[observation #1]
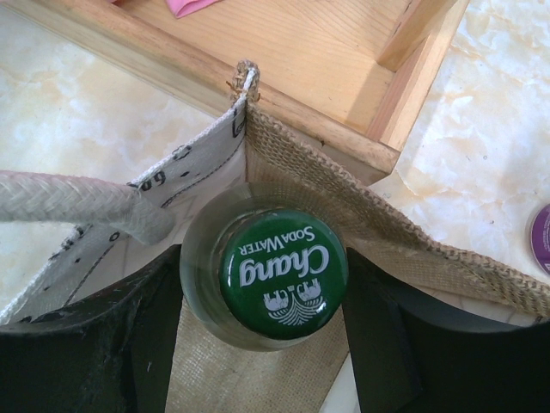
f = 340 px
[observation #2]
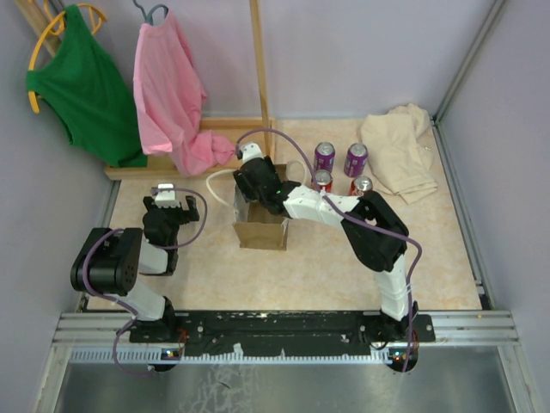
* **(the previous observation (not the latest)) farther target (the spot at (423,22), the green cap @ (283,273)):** the spot at (423,22)
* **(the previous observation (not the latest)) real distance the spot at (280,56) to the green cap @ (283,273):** 209 millimeters
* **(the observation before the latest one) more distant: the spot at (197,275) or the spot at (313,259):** the spot at (197,275)
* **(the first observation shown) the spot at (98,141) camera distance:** 232 millimeters
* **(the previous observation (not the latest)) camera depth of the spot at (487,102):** 270 millimeters
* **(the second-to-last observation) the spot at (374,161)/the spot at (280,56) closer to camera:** the spot at (374,161)
